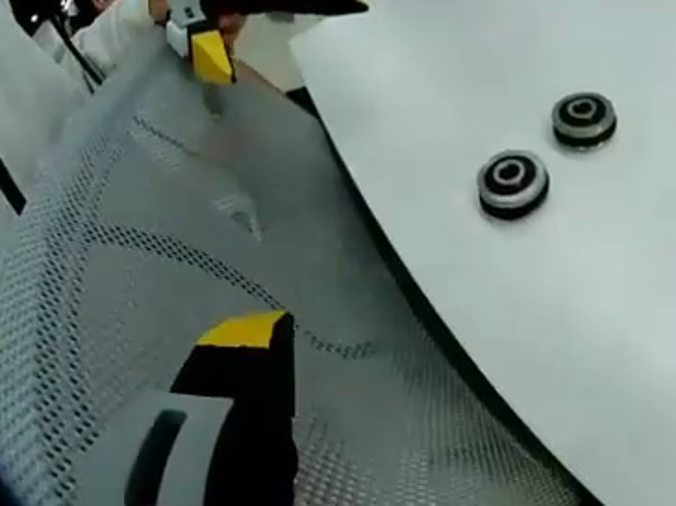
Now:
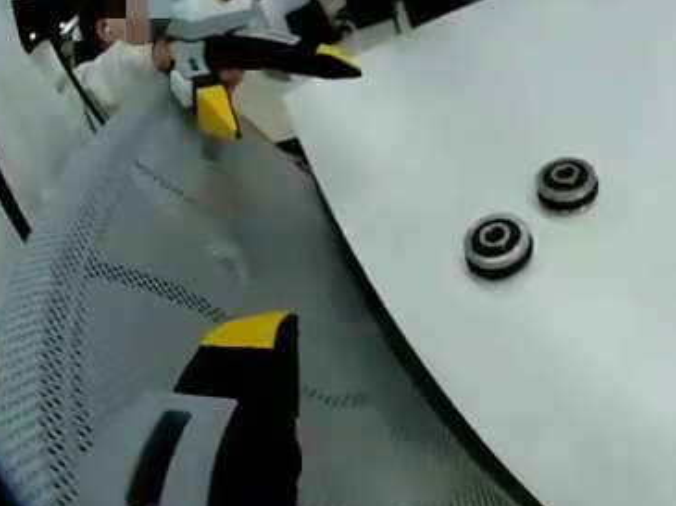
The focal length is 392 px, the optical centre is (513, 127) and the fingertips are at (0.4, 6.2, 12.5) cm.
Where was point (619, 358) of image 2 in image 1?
[637, 306]
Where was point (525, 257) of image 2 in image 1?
[541, 196]
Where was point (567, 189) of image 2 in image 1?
[584, 125]
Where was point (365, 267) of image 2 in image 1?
[376, 214]
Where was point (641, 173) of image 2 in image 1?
[655, 112]
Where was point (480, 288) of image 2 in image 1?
[494, 228]
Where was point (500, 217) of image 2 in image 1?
[515, 154]
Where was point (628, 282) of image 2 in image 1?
[647, 224]
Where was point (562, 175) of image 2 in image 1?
[578, 110]
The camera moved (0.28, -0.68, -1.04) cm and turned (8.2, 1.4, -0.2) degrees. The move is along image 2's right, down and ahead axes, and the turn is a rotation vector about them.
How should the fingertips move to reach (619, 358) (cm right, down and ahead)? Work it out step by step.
Match in image 1: (637, 306)
Lens distortion: too large to triangulate
Depth: about 17.2 cm
Right of the camera: about 5.4 cm
Down from the camera: about 11.9 cm
From the fingertips = (right, down, depth) - fingertips = (5.4, 11.9, 17.2) - (0.4, 6.2, 12.5) = (5.0, 5.7, 4.7) cm
Would the fingertips close on that exact spot? no
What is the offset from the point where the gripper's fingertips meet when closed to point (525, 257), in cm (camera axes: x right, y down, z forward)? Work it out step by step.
Match in image 1: (541, 196)
Lens distortion: small
Without the rotation = (541, 196) rotated by (-8.2, -1.4, 0.2) degrees = (532, 256)
Disparity in x = 532 - 525 = 7 px, too small to triangulate
Depth: about 22.9 cm
Right of the camera: about 0.7 cm
Down from the camera: about 7.9 cm
From the fingertips = (right, down, depth) - fingertips = (0.7, 7.9, 22.9) - (0.4, 6.2, 12.5) = (0.3, 1.7, 10.4) cm
Would the fingertips close on that exact spot? no
